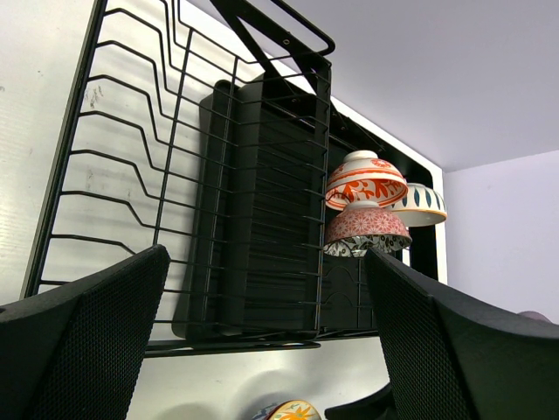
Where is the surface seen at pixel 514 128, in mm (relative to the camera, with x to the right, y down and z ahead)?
(488, -174, 699)

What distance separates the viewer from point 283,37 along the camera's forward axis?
31.1 cm

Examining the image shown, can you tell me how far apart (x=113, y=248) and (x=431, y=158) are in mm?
795

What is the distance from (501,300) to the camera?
80.5cm

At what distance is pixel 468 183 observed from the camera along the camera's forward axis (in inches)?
35.93

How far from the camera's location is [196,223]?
0.363 m

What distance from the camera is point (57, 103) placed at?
1.048ft

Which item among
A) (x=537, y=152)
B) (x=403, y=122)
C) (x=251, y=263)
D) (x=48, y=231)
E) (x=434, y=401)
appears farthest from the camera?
(x=537, y=152)

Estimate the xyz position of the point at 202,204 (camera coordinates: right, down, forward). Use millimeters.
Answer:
(-81, -8, 367)

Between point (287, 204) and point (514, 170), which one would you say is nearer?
point (287, 204)

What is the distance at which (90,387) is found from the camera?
0.089 metres

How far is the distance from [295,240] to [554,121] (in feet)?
1.943

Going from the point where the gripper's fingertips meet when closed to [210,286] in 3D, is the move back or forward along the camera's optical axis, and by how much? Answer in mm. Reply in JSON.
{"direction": "forward", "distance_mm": 188}

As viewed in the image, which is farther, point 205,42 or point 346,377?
point 346,377

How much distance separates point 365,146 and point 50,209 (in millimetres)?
454

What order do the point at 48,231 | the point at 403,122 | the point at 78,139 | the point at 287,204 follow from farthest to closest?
the point at 403,122 → the point at 287,204 → the point at 78,139 → the point at 48,231

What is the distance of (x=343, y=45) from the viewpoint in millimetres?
497

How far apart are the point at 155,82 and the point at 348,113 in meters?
0.382

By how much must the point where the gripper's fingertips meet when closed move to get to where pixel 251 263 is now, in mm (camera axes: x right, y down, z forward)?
(-26, 45, 269)

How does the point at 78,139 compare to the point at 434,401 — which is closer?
the point at 434,401

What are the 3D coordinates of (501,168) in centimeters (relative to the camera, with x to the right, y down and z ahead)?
(56.8, -11.1, 85.9)

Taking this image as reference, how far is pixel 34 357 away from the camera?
0.068 m

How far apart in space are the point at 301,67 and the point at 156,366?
0.342 meters

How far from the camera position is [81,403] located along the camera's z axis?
8.5 centimetres

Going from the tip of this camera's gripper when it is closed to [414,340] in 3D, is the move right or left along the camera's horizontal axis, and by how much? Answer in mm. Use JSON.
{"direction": "right", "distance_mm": 44}

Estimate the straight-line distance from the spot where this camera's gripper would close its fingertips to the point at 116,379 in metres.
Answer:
0.072

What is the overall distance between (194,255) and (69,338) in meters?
0.278
